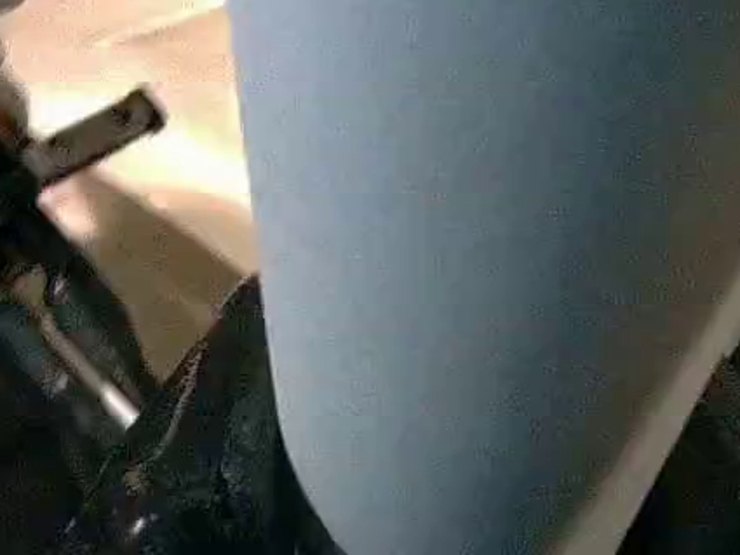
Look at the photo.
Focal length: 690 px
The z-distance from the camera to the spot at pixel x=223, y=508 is 7 cm.
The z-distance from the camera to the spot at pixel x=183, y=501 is 6 cm.
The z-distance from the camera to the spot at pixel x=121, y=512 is 6 cm.
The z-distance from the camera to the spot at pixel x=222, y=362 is 8 cm.
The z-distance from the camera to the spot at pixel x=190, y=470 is 7 cm.
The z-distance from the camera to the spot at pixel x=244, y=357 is 8 cm.
